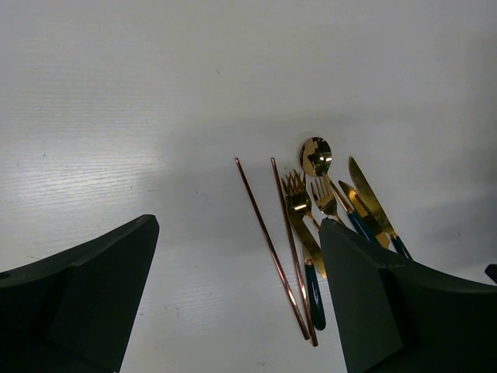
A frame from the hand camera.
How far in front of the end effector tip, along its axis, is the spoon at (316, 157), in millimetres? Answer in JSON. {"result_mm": 158}
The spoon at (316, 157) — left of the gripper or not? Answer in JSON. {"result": false}
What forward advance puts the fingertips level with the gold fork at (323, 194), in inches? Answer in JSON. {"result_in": 5.4}
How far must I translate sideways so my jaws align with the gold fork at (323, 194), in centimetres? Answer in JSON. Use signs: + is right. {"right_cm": 9.0}
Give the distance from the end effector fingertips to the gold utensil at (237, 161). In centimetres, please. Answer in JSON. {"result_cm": 18.1}
